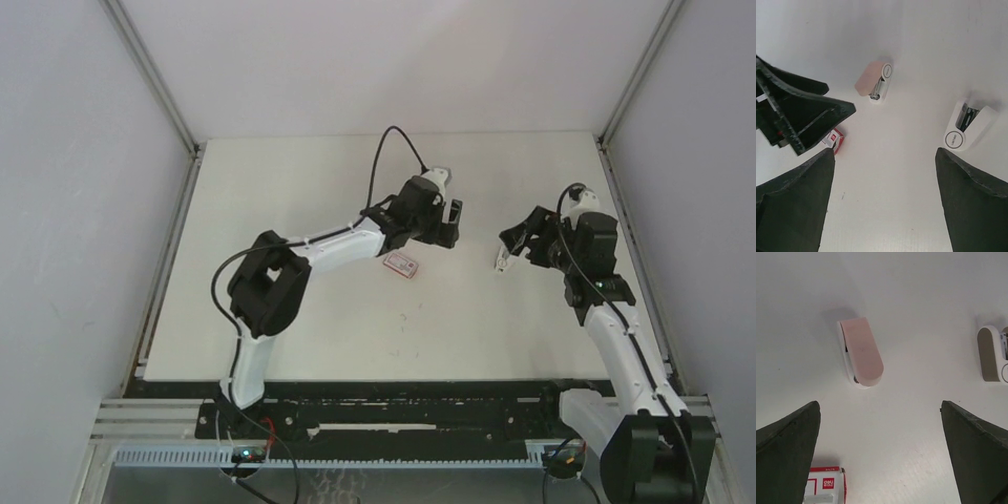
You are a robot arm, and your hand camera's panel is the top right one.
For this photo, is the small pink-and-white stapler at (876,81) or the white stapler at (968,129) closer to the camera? the white stapler
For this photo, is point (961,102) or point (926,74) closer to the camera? point (961,102)
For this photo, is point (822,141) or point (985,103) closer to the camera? point (985,103)
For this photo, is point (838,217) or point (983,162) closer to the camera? point (983,162)
